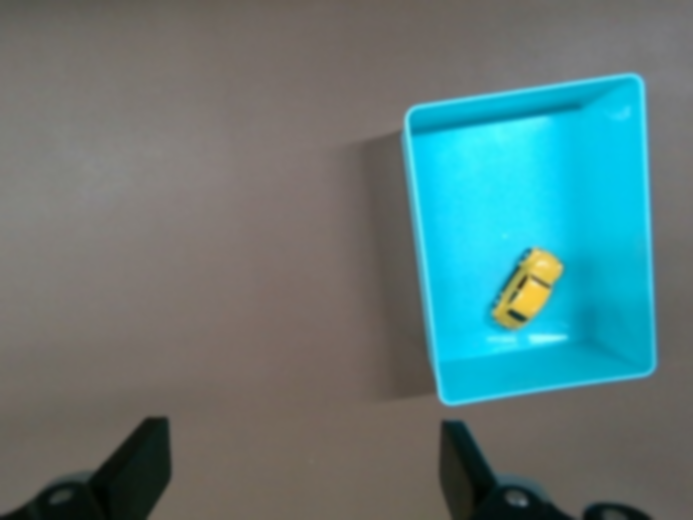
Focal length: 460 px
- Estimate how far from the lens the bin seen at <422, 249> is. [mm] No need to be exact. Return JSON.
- {"result_mm": 486}
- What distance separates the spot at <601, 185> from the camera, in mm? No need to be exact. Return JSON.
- {"result_mm": 553}
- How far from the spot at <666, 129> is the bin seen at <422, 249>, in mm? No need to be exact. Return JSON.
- {"result_mm": 356}
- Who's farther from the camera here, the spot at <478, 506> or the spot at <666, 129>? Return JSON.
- {"result": "spot at <666, 129>"}
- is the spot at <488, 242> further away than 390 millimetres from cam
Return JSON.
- {"result": true}
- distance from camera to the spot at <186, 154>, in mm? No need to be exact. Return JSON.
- {"result_mm": 559}
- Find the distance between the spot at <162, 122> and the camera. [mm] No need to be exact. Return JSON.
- {"result_mm": 553}
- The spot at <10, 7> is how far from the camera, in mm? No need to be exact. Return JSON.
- {"result_mm": 530}
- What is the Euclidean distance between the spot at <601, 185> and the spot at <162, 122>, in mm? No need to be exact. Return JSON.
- {"result_mm": 533}
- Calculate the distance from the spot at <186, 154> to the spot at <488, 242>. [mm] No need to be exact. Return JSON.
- {"result_mm": 390}
